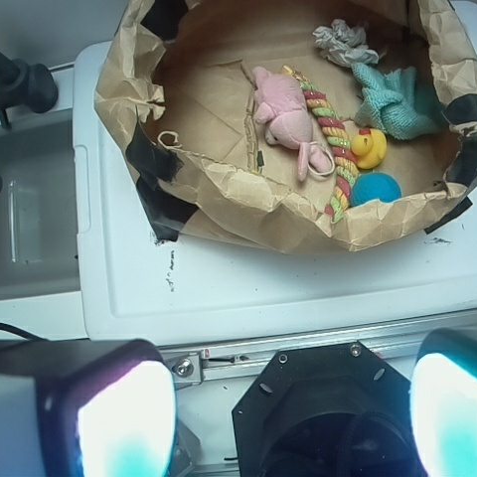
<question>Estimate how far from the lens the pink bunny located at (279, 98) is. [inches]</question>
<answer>I'd say 10.5 inches.</answer>
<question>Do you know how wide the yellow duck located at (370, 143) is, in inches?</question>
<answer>I'd estimate 1.2 inches.</answer>
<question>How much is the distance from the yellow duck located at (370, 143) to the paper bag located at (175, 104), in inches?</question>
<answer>Looks like 7.1 inches.</answer>
